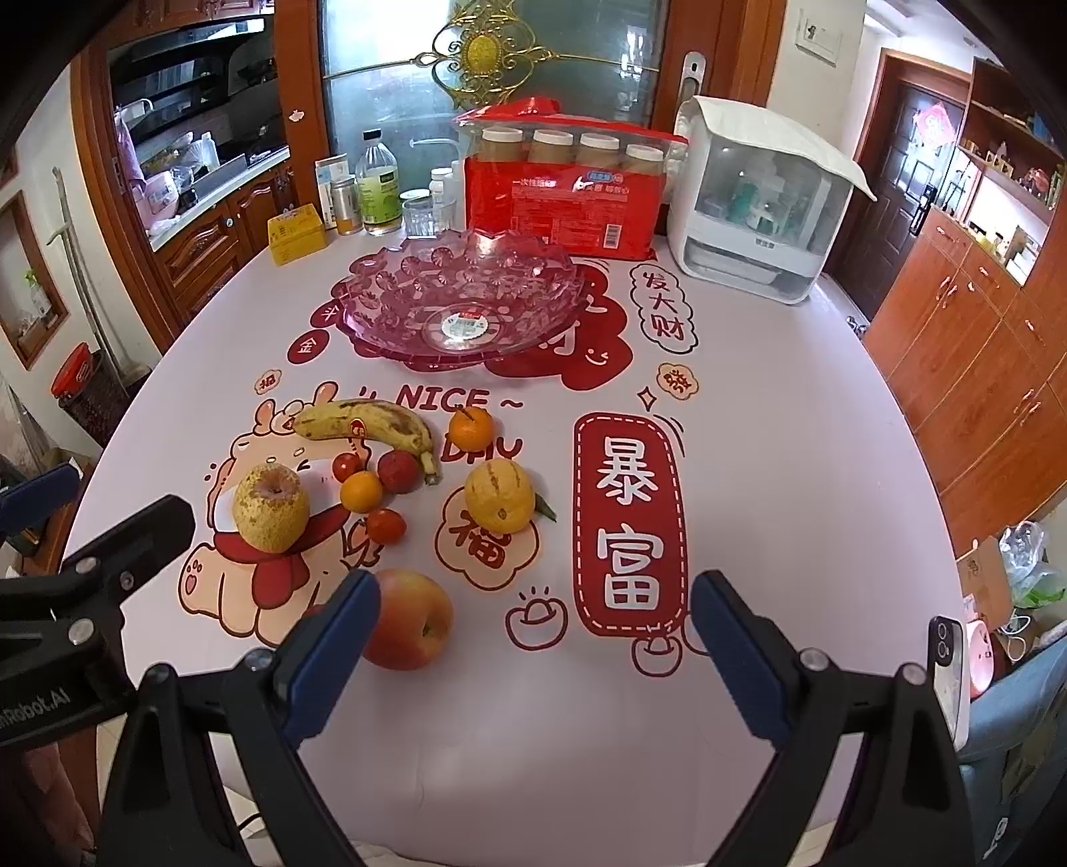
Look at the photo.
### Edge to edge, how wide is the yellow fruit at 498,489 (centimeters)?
5

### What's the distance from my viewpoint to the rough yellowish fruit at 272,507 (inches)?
10

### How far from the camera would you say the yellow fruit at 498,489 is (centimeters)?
27

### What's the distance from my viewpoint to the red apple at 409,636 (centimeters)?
21

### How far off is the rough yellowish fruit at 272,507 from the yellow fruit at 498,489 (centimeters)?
17

